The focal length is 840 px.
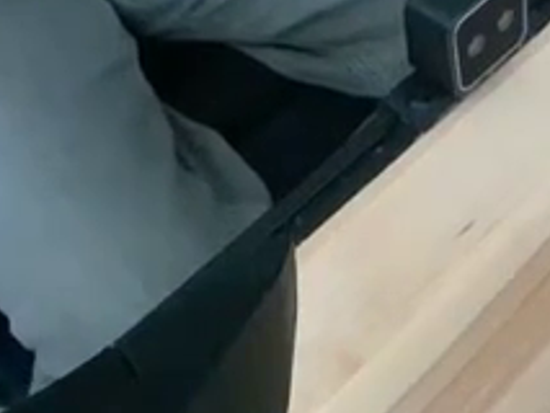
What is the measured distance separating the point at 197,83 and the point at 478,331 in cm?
44.9

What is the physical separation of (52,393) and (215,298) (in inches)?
0.85

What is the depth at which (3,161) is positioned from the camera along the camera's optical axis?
593 mm

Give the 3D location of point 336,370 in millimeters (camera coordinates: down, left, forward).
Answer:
(60, -24, 314)

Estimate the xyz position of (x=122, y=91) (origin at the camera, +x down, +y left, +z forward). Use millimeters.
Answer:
(-84, 107, 629)

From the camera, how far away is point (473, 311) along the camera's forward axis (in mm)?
312

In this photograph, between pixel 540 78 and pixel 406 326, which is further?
pixel 540 78

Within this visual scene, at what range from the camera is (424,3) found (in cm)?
32.1

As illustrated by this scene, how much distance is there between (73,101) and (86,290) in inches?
5.49

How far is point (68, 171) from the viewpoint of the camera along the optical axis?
0.583 metres

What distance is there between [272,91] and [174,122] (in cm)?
9.7

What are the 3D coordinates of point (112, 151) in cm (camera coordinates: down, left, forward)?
(-3.9, 10.7, 59.2)

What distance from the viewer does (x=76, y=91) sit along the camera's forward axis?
2.023ft

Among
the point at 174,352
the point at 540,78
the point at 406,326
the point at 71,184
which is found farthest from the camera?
the point at 71,184

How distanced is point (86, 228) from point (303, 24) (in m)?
0.229

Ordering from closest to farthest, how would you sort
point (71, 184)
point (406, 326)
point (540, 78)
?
point (406, 326)
point (540, 78)
point (71, 184)

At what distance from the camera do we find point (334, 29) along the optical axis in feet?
2.139

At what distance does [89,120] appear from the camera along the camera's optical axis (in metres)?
0.604

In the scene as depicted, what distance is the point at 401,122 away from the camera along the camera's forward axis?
0.355 metres

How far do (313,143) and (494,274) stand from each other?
35.5cm

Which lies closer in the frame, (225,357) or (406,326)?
(225,357)

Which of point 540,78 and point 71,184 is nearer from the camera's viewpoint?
point 540,78

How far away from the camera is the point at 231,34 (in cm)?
69.1
